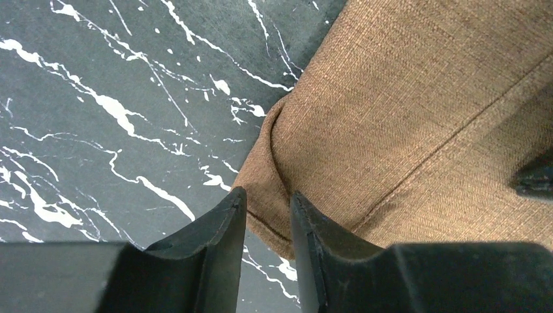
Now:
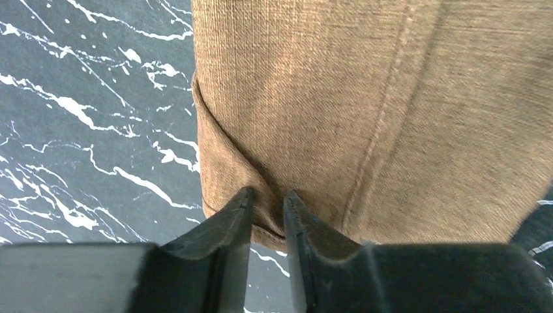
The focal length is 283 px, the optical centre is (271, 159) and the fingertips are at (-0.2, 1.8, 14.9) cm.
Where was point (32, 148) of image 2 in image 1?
[26, 133]
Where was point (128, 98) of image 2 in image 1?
[194, 121]
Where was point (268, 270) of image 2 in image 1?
[269, 289]
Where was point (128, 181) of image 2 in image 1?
[150, 192]
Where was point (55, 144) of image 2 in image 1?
[65, 137]
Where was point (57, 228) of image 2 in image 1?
[15, 219]
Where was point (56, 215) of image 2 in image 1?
[21, 205]
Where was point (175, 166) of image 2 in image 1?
[217, 191]
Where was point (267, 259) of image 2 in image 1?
[273, 280]
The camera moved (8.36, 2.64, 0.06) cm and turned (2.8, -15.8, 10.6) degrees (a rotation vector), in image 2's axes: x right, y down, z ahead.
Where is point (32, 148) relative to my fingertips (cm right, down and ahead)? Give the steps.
Match in image 1: (26, 133)
Lens distortion: small
Corrected for the turn = (26, 133) rotated by (-2.8, 15.8, -10.6) degrees = (139, 182)
Parallax in x = 139 - 32 = 107 px
Pixels from centre = 139 - 271 = -132 px
Depth = (focal length * move right - pixels from centre * move ahead) / parallax = (283 * 8.36 - (-132) * 0.06) / 107 = (2365.88 - (-7.92)) / 107 = 2373.8 / 107 = 22.2 cm
Right of the camera ≈ -19.0 cm
Down from the camera ≈ -0.9 cm
Offset = (right, down, depth) - fingertips = (-19.0, -0.9, 22.2) - (-0.2, 1.8, 14.9) = (-18.8, -2.7, 7.3) cm
Is that point where the fingertips would close? no
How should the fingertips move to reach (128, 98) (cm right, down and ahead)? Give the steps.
Match in image 1: (194, 121)
Lens distortion: small
Corrected for the turn = (194, 121) rotated by (-2.8, 15.8, -10.6) degrees = (269, 143)
Parallax in x = 269 - 128 = 141 px
Pixels from centre = 269 - 271 = -2 px
Depth = (focal length * move right - pixels from centre * move ahead) / parallax = (283 * 8.36 - (-2) * 0.06) / 141 = (2365.88 - (-0.12)) / 141 = 2366 / 141 = 16.8 cm
Right of the camera = (x - centre x) * depth / focal length = (128 - 271) * 16.8 / 283 = -8.5 cm
Down from the camera = (y - centre y) * depth / focal length = (98 - 159) * 16.8 / 283 = -3.6 cm
Offset = (right, down, depth) - fingertips = (-8.5, -3.6, 16.8) - (-0.2, 1.8, 14.9) = (-8.3, -5.4, 1.9) cm
Is that point where the fingertips would close? no
